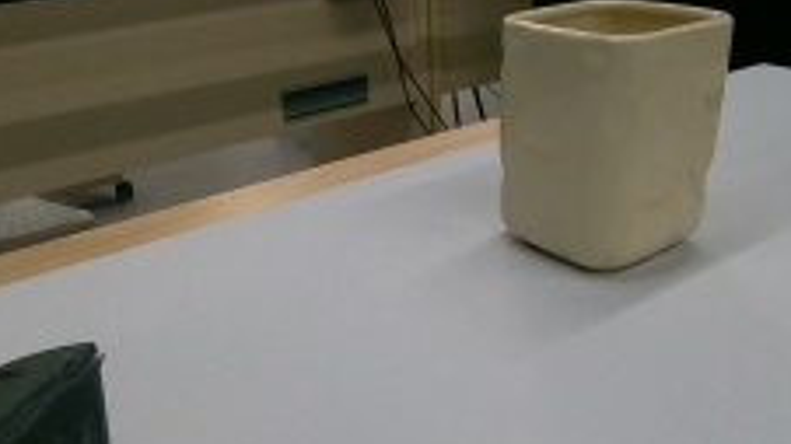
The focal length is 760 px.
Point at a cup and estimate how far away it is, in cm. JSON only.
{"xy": [614, 61], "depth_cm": 30.2}
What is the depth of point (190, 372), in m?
0.30
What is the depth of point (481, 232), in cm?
40.5
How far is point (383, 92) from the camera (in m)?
1.67
